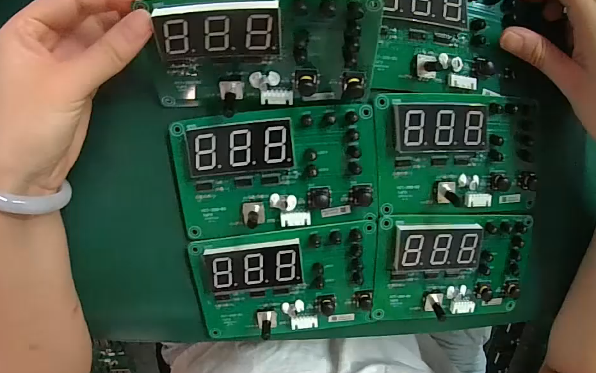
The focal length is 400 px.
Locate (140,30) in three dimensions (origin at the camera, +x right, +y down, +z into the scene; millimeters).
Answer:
(-71, -79, 172)

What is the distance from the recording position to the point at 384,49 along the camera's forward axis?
225 mm

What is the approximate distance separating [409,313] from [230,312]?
128 mm

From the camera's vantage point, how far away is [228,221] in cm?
24.4

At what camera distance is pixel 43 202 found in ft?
0.58

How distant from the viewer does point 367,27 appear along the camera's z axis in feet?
0.61

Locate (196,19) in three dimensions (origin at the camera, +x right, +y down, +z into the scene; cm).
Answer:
(-4.3, -8.1, 17.3)

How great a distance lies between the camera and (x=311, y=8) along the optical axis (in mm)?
179

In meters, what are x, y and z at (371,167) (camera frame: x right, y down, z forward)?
(0.045, -0.012, 0.238)

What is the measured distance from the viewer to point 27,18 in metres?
0.15

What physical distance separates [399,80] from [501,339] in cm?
82.1

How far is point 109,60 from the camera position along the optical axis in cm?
16.8

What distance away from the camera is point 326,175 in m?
0.24

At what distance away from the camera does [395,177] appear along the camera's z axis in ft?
0.79
